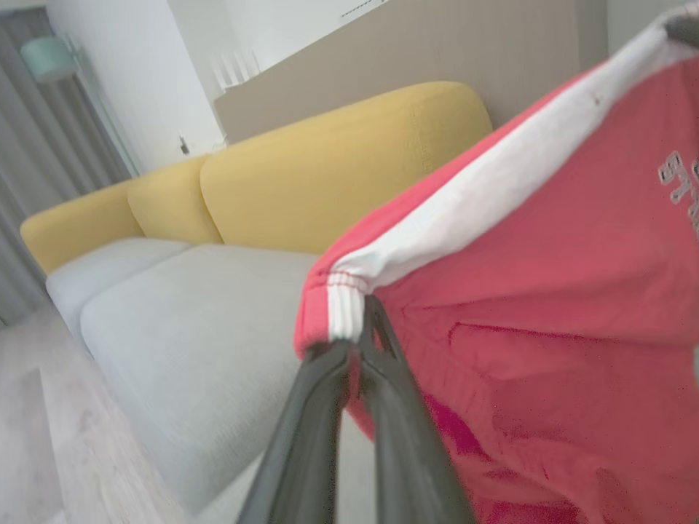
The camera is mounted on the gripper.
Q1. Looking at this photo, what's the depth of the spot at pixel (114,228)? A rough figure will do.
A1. 2.32 m

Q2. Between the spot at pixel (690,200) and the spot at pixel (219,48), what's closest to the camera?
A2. the spot at pixel (690,200)

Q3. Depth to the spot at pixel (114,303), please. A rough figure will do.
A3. 1.08 m

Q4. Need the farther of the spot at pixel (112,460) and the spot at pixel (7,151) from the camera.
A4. the spot at pixel (7,151)

